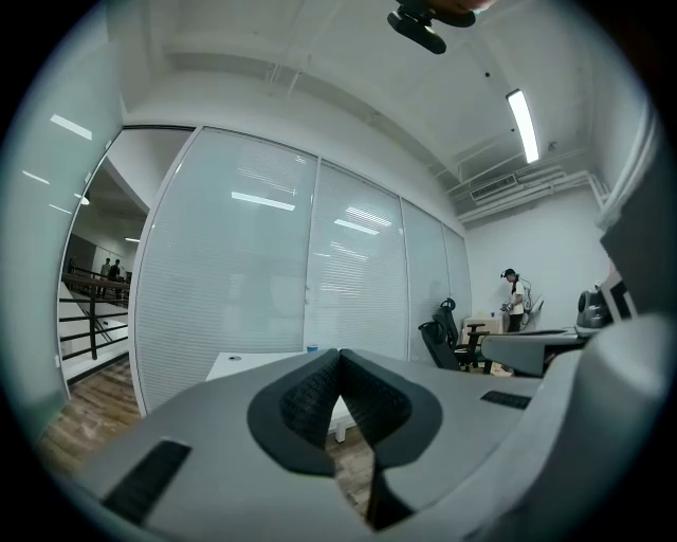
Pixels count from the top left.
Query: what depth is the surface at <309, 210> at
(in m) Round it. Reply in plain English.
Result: Somewhere near 1.14 m.
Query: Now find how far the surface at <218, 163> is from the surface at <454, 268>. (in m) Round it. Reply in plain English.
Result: approx 3.10 m
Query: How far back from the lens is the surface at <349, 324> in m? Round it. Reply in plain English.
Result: Roughly 1.13 m from the viewpoint.
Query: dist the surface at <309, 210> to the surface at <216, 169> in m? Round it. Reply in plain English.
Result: They're about 0.73 m apart.
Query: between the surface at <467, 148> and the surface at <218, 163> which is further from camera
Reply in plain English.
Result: The surface at <467, 148> sits farther back.
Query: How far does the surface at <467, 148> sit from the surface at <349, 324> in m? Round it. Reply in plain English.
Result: Somewhere around 3.17 m.
